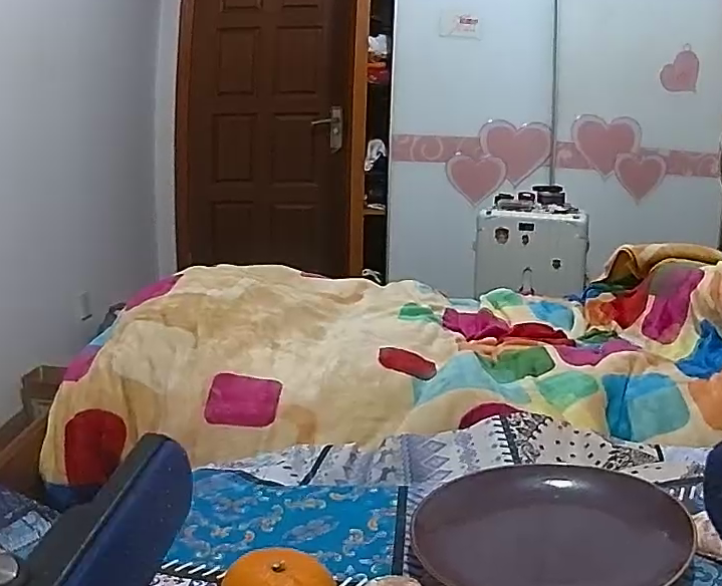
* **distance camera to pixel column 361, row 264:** 2.29m.
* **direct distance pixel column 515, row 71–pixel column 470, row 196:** 0.50m.
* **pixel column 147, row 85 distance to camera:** 2.66m.
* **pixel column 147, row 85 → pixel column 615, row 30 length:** 2.07m.
